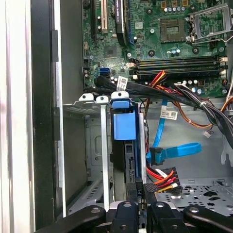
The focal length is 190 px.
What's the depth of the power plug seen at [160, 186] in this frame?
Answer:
8.2 in
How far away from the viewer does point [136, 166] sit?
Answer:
7.6 in
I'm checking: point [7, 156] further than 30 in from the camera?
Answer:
no
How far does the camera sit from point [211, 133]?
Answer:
12.7 in
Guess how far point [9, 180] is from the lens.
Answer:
14.7 in
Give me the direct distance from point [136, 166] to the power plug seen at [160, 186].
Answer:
1.7 in
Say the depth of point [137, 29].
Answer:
13.2 in
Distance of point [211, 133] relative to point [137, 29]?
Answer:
8.7 in
